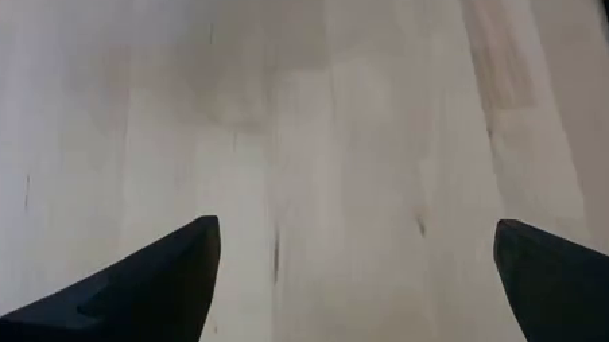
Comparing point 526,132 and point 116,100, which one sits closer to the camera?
point 526,132

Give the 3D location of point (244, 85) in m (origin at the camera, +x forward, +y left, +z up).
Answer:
(0.299, 0.041, 0.059)

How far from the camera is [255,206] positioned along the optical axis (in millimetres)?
274

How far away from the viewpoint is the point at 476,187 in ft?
0.88

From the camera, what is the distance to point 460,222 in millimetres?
262

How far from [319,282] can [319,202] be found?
0.05 meters

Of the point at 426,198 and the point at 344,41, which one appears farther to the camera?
the point at 344,41

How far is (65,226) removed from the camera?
279 mm

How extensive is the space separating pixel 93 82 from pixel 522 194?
0.30m

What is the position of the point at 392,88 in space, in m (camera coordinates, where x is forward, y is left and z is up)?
(0.291, -0.059, 0.055)

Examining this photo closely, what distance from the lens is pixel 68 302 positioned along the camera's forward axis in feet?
0.21

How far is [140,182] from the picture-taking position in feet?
0.93

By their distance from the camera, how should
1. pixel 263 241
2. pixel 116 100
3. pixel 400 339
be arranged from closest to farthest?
pixel 400 339 < pixel 263 241 < pixel 116 100

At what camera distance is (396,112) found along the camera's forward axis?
11.23 inches

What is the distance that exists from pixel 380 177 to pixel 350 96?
5.9 cm

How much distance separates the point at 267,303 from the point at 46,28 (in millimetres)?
262

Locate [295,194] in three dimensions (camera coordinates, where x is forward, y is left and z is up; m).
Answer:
(0.274, 0.006, -0.015)

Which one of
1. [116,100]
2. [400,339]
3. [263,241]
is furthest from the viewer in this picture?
[116,100]

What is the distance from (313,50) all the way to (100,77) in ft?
0.50

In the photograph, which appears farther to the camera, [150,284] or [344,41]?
[344,41]

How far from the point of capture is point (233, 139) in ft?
0.94

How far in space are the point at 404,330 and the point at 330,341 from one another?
0.139 feet

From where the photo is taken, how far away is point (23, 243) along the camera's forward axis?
0.911 feet
